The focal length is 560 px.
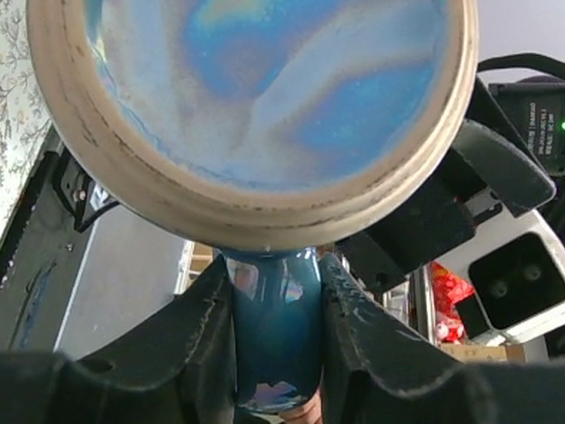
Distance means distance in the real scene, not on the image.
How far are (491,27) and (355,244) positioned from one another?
2.194ft

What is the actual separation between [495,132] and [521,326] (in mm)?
98

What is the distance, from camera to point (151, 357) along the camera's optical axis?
0.076 meters

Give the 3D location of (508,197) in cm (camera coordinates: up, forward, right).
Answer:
(0.7, 24.7, 10.1)

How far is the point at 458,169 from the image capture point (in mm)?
271

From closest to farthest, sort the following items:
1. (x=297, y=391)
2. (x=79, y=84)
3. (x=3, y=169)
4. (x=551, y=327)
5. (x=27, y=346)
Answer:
1. (x=79, y=84)
2. (x=297, y=391)
3. (x=551, y=327)
4. (x=3, y=169)
5. (x=27, y=346)

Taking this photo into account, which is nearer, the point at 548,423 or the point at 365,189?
the point at 548,423

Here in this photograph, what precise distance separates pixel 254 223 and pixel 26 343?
0.482 meters

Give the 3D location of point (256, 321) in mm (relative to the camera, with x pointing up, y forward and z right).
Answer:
(-22, 113, -5)

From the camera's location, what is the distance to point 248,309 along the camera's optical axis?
4.45 inches

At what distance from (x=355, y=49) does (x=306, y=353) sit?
6.1 centimetres

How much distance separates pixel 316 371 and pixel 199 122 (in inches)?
2.27

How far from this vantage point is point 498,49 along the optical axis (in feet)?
2.737

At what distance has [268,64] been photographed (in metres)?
0.097

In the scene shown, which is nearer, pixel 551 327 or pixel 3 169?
pixel 551 327

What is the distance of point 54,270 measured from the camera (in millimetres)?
550

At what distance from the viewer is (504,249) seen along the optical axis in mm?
281

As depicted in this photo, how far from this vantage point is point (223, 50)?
9.7 cm

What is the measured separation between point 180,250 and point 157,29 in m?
0.965

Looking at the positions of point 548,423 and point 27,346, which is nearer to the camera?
point 548,423

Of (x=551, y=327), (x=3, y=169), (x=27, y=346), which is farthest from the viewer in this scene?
(x=27, y=346)

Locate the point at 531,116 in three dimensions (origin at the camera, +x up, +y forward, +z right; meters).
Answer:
(0.055, 0.317, 0.144)

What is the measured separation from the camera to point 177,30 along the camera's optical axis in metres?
0.097
